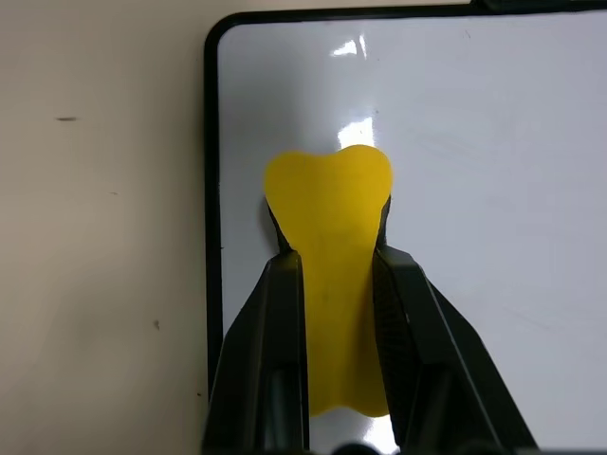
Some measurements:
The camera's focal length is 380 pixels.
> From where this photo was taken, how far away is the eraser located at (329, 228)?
4 in.
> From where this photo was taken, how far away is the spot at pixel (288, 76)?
5 in.
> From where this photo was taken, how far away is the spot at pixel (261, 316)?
3 in.
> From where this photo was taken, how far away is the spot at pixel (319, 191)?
4 in.
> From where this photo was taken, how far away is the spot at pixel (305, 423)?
3 in.
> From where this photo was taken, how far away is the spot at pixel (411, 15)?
5 in.
